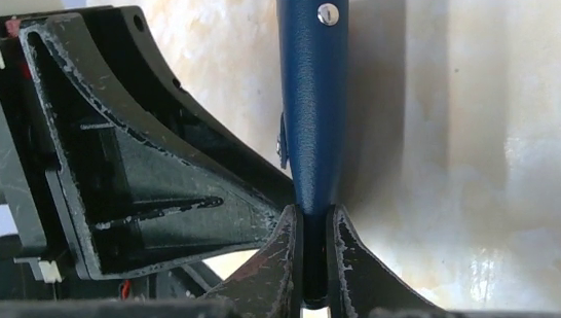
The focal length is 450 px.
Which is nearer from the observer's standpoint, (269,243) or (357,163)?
(269,243)

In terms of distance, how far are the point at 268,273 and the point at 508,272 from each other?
0.087 meters

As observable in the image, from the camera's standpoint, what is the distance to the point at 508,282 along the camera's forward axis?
13.3 cm

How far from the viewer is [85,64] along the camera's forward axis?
0.160 meters

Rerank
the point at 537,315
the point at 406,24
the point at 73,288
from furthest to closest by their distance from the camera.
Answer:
the point at 73,288, the point at 406,24, the point at 537,315

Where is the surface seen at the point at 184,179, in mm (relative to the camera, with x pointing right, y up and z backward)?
(-37, -8, -179)

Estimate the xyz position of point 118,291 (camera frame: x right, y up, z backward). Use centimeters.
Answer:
(-17.6, -14.6, -51.5)

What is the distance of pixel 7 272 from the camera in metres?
0.443

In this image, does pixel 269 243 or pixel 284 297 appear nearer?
pixel 284 297

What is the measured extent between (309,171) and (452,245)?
6.1cm

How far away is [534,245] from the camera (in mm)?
125

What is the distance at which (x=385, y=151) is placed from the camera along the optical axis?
176mm

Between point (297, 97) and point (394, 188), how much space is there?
0.211ft

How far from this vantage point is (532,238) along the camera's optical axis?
0.412 ft

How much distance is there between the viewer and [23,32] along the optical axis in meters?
0.151

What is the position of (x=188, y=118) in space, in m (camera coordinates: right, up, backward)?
(-0.040, 0.018, -0.203)

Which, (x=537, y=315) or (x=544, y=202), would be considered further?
(x=544, y=202)

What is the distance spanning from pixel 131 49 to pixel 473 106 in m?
0.143

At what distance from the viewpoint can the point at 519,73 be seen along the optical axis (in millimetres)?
126

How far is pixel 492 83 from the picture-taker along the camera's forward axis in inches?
5.27

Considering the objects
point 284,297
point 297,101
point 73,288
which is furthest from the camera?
point 73,288

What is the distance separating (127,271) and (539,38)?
0.169 meters

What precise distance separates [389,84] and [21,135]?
136 mm
